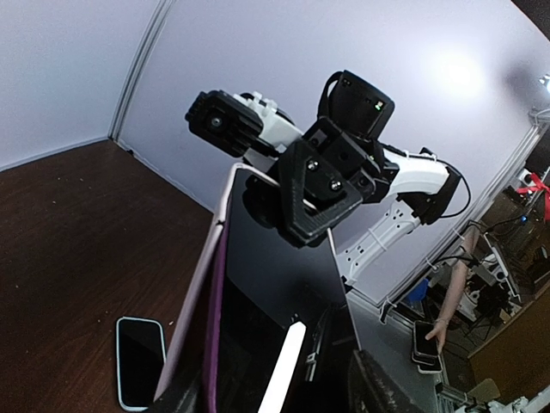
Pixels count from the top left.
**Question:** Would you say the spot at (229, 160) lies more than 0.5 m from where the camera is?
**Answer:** yes

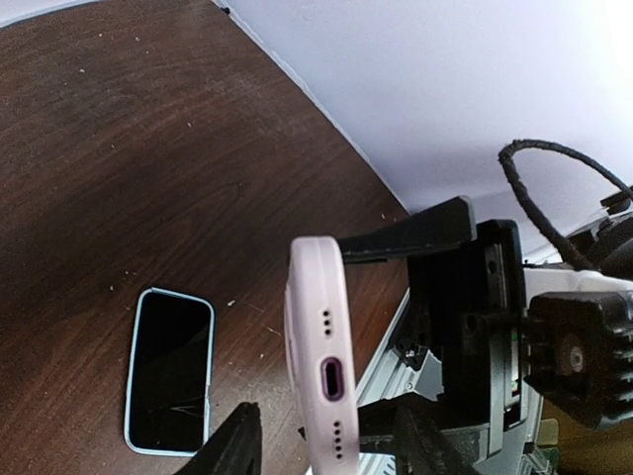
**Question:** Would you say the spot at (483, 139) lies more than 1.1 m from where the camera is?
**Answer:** no

